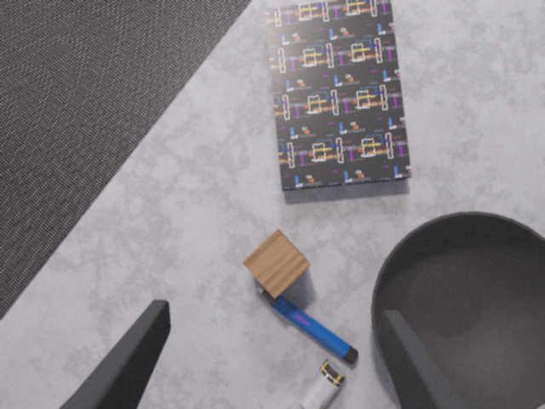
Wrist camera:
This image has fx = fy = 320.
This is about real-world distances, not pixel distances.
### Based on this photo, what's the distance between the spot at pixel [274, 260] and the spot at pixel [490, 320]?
248 mm.

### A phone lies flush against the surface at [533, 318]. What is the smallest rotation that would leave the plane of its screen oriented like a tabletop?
53°.

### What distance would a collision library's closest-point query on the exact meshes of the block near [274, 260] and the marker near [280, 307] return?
5 mm.

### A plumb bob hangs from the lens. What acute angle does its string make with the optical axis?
4°.

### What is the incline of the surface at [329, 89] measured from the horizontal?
0°.

